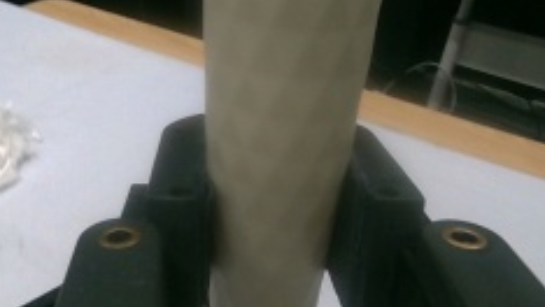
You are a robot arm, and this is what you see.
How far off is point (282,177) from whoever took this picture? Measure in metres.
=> Roughly 0.08 meters.
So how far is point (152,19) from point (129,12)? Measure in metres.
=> Roughly 0.09 meters.
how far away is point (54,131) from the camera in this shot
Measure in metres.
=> Roughly 0.41 meters.
